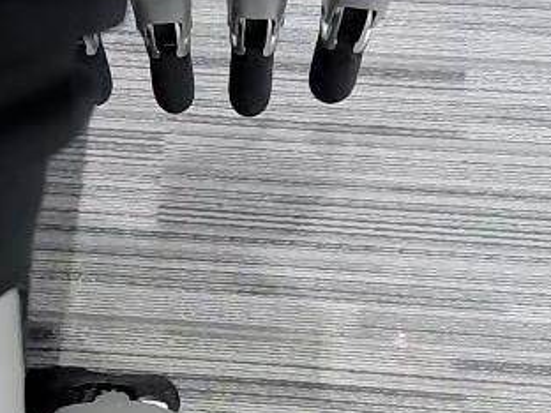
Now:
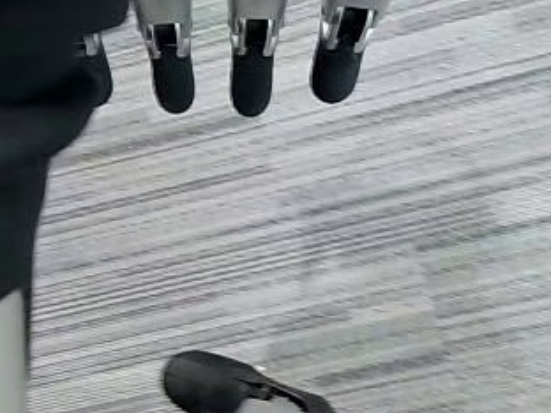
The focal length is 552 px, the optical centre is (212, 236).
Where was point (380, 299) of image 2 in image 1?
[542, 301]
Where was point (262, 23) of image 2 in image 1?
on the gripper
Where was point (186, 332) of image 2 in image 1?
[335, 278]
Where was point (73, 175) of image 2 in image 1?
hidden
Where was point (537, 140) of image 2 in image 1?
out of view
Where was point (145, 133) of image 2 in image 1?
hidden
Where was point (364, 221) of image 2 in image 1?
[546, 219]
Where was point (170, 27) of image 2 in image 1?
on the gripper
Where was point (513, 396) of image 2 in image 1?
out of view
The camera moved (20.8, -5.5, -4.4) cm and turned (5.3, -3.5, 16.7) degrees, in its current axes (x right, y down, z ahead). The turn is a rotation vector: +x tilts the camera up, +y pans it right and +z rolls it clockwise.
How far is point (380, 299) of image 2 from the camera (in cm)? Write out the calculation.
Match in image 1: (542, 301)
Lens distortion: small
Corrected for the turn = (542, 301) rotated by (-5.3, 3.5, -16.7) degrees = (604, 248)
Shift in x = 604 - 380 = 224 px
Pixels from centre = 604 - 212 = 392 px
Depth = (focal length · move right - pixels from centre · move ahead) / shift = (552 · 20.8 - 392 · (-4.4)) / 224 = (11481.6 - (-1724.8)) / 224 = 13206.4 / 224 = 59.0 cm
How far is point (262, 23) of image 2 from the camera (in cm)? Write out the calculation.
Match in image 1: it moves with the camera, so can't triangulate
Depth by eye ≈ 16.5 cm
